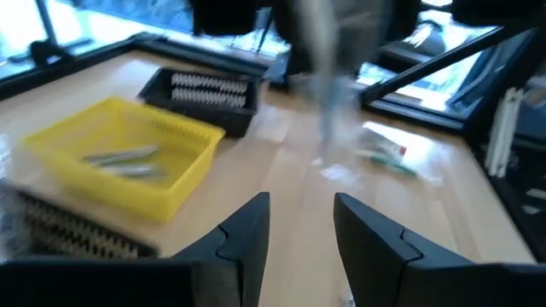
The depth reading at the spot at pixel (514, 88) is 18 inches.
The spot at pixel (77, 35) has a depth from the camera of 101 inches.
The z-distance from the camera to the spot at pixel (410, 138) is 20 inches.
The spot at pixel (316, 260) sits 11 inches from the camera.
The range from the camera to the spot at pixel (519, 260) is 12 inches.
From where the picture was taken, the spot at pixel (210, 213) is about 11 inches away.
